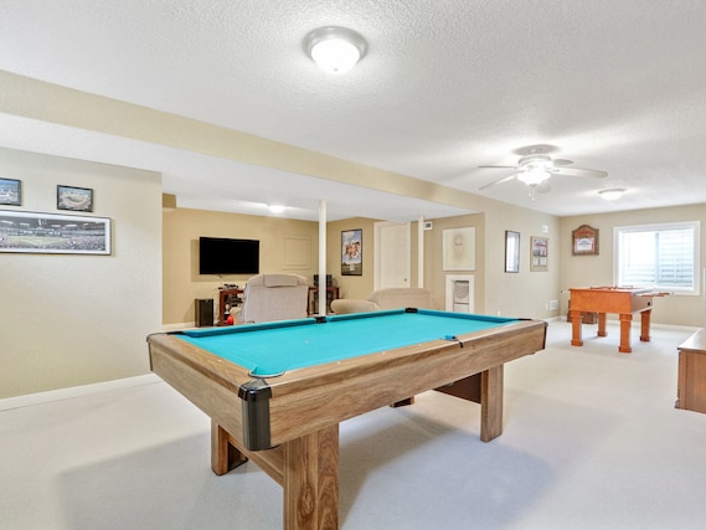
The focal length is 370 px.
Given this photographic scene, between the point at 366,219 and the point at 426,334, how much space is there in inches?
225

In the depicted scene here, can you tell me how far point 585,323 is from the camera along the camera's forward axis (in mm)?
6914

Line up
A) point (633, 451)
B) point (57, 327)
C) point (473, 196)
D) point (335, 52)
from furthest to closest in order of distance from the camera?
1. point (473, 196)
2. point (57, 327)
3. point (633, 451)
4. point (335, 52)

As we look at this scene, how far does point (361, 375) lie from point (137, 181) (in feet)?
10.2

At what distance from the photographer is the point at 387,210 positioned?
589 cm

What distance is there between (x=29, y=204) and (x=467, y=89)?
3.36m

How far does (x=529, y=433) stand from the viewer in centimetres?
243

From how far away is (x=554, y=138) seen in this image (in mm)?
3217

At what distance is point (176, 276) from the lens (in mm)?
6491

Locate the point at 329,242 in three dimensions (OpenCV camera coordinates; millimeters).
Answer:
(-553, -521, 8583)

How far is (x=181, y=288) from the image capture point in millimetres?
6546

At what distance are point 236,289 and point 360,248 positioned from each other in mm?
2665

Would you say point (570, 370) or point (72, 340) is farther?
point (570, 370)

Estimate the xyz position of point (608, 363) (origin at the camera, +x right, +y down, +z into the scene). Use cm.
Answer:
(289, 111, 418)

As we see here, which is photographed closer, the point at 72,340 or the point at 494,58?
the point at 494,58

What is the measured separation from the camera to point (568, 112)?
2.70 metres

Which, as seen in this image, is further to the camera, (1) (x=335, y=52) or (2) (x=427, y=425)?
(2) (x=427, y=425)

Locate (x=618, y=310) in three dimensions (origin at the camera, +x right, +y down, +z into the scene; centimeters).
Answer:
(339, 59, 472)

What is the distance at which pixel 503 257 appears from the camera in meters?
6.25

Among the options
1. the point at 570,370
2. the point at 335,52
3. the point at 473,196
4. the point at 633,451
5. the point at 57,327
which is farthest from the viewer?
the point at 473,196

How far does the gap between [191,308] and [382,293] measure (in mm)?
4138

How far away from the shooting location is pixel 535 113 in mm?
2716

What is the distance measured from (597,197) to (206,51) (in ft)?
19.2
